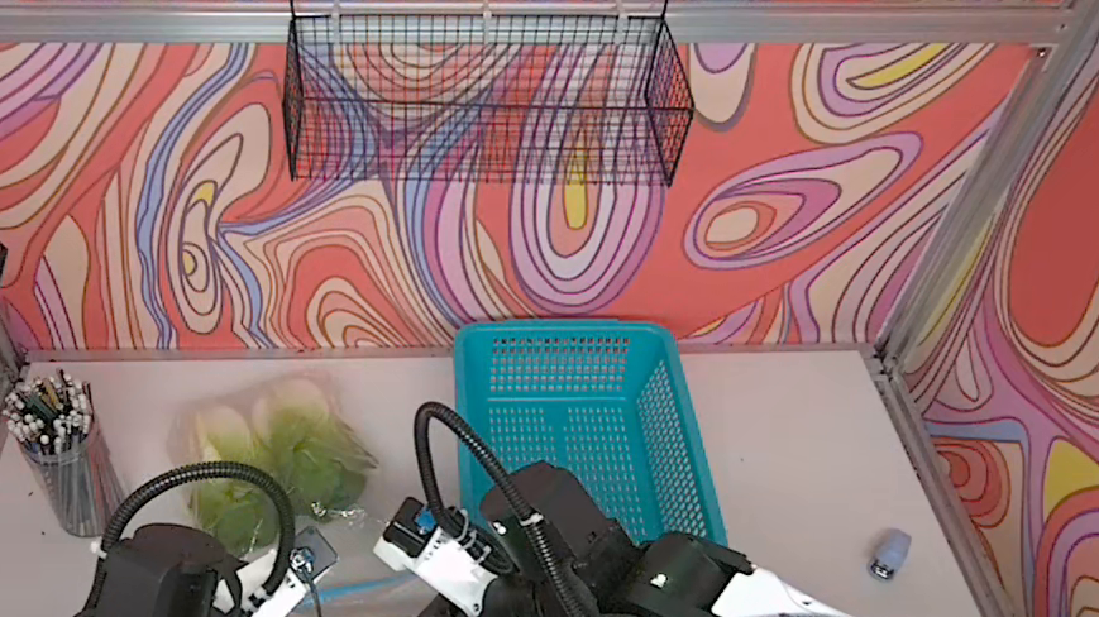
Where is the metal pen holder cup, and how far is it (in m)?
(49, 412), 0.955 m
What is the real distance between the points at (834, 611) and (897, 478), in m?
0.687
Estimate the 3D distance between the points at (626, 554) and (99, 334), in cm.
87.0
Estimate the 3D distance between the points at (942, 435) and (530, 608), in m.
0.801
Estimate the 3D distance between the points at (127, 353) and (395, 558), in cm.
72.3
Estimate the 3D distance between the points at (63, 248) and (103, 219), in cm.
6.8
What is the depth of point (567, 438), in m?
1.138
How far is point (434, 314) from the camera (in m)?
1.224
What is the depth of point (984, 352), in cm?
108.6
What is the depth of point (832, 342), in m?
1.271
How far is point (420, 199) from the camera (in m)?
1.099
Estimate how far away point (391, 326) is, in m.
1.242
